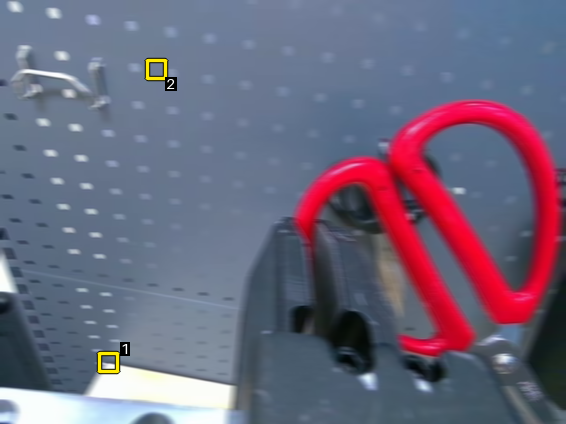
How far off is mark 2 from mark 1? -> Approx. 346 millimeters.
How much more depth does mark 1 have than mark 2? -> Approx. 185 millimeters.
